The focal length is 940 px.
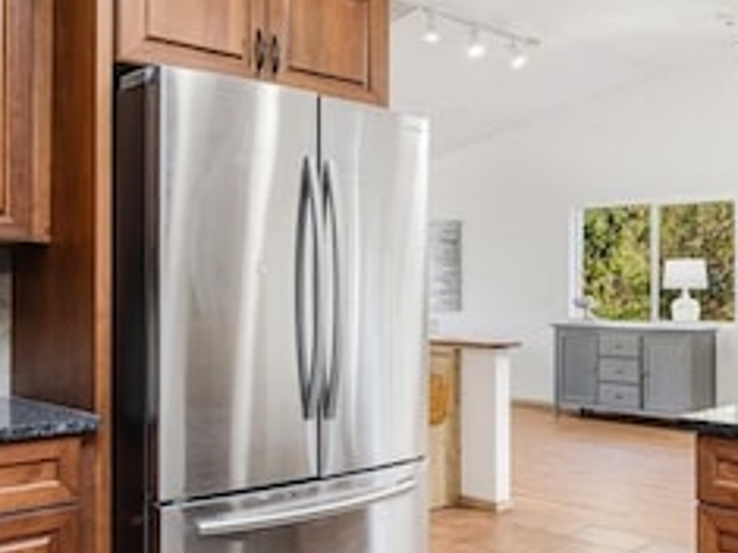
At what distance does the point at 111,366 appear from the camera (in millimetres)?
2474

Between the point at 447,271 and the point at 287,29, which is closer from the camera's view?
the point at 287,29

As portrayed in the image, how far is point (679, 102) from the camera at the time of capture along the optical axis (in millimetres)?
8008

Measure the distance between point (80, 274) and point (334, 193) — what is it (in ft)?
2.29

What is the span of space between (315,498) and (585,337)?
20.3ft

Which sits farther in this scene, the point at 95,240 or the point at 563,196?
the point at 563,196

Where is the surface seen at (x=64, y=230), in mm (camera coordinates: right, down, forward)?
(-792, -119, 2596)

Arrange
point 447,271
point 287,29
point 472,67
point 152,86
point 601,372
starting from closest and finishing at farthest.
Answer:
point 152,86 < point 287,29 < point 472,67 < point 601,372 < point 447,271

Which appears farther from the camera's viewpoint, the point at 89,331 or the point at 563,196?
the point at 563,196

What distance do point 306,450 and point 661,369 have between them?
580cm

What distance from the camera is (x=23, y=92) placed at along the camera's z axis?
263 centimetres

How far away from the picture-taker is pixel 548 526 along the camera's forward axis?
15.3 feet

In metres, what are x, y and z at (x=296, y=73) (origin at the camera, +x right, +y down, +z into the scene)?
(-0.20, -0.60, 2.84)

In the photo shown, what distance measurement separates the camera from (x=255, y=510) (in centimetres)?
247

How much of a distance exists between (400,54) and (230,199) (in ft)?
14.1

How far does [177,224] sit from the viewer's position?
2379 millimetres

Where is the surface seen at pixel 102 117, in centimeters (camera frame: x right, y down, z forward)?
(-66, -40, 247)

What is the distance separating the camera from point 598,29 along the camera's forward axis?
5899mm

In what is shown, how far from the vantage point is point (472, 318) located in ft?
32.1

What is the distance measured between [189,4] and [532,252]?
6.96 meters

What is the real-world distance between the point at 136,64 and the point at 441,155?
24.3 feet

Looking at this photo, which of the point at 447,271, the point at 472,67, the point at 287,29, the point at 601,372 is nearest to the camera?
the point at 287,29

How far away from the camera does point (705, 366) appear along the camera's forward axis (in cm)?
762
